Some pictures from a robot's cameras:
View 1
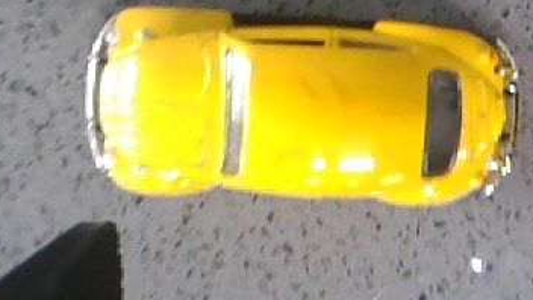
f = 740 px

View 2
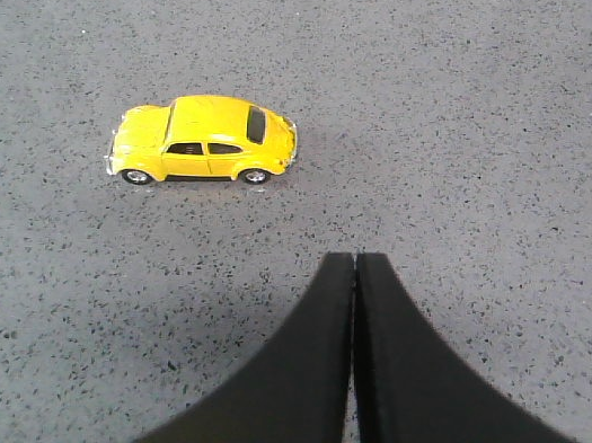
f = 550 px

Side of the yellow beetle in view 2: left.
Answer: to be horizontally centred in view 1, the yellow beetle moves left.
